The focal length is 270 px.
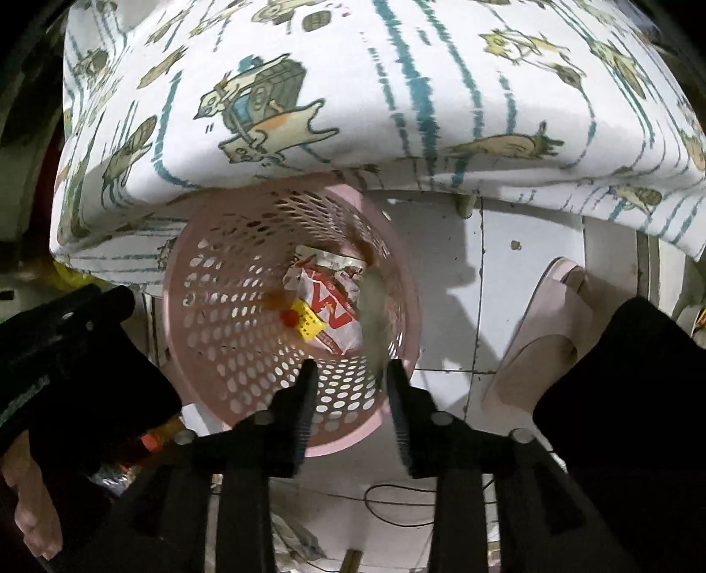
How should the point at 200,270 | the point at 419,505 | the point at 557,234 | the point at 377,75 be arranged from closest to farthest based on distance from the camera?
the point at 377,75 < the point at 200,270 < the point at 557,234 < the point at 419,505

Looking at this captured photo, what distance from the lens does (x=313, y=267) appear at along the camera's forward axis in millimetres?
376

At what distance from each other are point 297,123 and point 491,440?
4.68 inches

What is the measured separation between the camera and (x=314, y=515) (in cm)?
45.6

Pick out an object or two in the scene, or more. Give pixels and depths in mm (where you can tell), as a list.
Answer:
- pink slipper (552, 318): 301 mm
- pale crumpled wrapper (375, 309)
- thin cable (366, 501)
- pink perforated basket (336, 445): 194 mm
- dark trouser leg (627, 397)

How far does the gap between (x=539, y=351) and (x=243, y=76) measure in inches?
15.71

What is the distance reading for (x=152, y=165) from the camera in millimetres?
83

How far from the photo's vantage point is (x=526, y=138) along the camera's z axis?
0.066 meters

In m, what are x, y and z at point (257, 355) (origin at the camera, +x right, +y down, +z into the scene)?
(-0.124, 0.075, 0.330)

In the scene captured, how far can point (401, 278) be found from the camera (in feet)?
0.586

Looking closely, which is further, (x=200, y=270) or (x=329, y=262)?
(x=329, y=262)

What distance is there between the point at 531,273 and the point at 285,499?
65.8 cm

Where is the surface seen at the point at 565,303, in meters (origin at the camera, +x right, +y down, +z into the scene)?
(0.298, 0.009, 0.294)

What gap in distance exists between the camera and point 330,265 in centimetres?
37.2

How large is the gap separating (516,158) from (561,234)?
1.239 feet

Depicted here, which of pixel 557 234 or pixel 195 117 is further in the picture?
pixel 557 234

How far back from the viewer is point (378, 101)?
2.56 inches

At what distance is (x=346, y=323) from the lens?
1.225 ft
